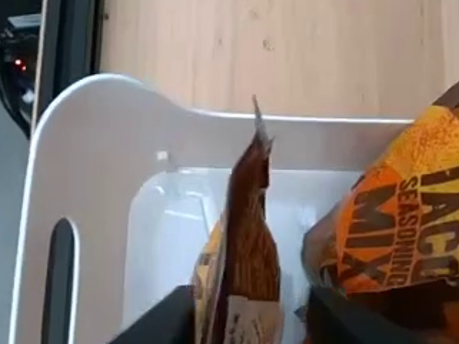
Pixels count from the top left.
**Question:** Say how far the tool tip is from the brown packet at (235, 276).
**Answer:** 2.4 cm.

